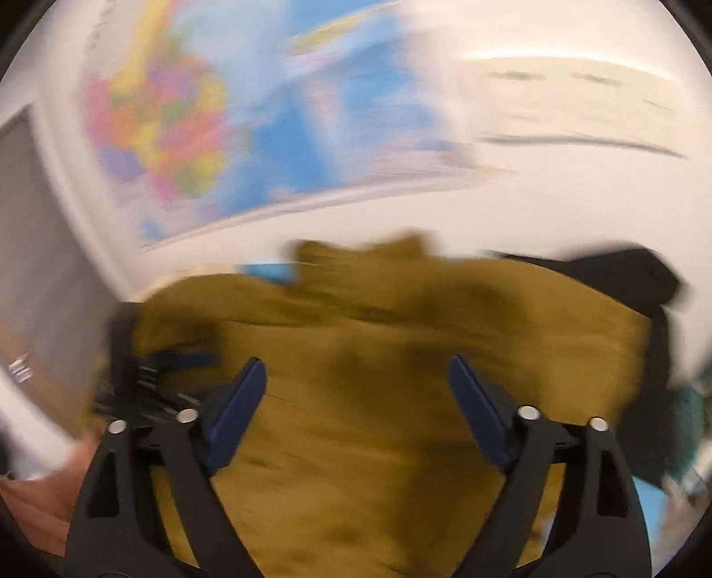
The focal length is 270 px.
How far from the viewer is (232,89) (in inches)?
9.48

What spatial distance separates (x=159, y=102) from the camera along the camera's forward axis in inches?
10.50

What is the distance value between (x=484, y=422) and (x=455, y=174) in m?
0.24

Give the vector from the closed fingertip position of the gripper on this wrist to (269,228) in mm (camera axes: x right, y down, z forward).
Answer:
(-132, -126, 264)

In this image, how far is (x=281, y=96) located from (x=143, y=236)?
1.881ft

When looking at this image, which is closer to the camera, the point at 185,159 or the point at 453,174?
the point at 453,174

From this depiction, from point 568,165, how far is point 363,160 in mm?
218

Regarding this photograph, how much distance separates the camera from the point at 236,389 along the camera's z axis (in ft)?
0.29

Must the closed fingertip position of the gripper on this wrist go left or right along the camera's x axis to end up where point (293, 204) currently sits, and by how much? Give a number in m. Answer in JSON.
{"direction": "left", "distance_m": 0.085}

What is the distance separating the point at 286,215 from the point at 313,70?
204 mm

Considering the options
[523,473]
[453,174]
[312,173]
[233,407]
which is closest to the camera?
[523,473]

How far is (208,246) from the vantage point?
18.12 inches

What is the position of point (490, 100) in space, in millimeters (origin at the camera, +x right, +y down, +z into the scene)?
(121, -168, 180)

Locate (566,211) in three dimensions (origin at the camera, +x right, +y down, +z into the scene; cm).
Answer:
(22.1, -7.9, 21.4)

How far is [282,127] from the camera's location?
0.883ft

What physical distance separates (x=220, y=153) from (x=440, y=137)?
0.29 metres

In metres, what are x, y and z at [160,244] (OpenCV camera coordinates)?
(-0.466, -0.102, 0.524)

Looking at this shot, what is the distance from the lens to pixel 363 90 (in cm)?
21.4

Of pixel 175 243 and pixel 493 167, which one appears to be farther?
pixel 175 243

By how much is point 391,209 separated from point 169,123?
0.38 metres

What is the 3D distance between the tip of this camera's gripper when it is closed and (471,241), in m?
0.23

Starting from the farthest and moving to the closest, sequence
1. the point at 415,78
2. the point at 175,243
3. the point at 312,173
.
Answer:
the point at 175,243 > the point at 312,173 > the point at 415,78

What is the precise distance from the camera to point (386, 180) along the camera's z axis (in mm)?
282

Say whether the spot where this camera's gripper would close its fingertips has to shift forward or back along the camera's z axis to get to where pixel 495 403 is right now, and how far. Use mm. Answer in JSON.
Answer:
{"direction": "back", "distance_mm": 53}

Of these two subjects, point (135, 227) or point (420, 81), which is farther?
point (135, 227)

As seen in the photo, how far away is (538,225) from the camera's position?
9.45 inches

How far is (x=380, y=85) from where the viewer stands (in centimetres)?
20.6
